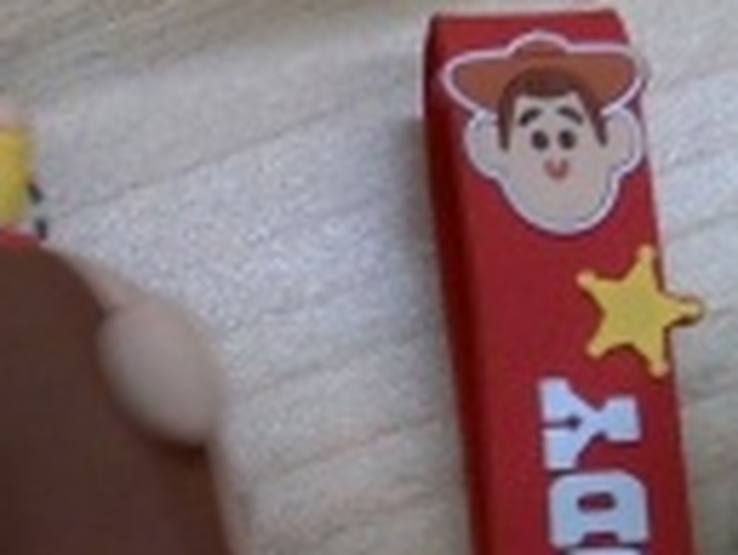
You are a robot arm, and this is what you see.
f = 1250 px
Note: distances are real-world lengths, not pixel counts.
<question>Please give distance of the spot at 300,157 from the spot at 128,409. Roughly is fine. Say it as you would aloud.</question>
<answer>Four centimetres</answer>
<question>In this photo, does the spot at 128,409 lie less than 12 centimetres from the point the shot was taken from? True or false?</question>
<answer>True</answer>
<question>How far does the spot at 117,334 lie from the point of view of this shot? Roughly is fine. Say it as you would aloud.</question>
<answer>Eight centimetres</answer>
